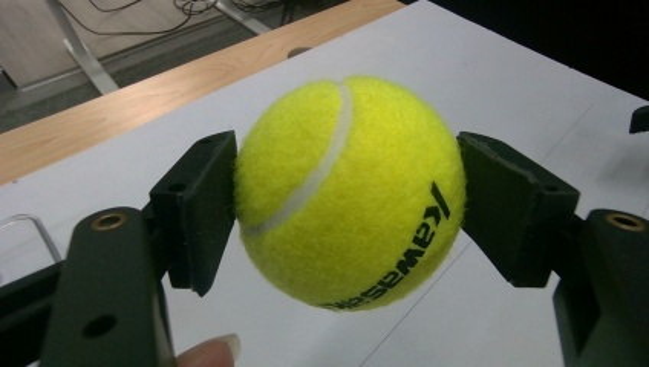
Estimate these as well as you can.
Input: Would you say the tennis ball near (x=349, y=181) is wider than 0.1 m?
Output: No
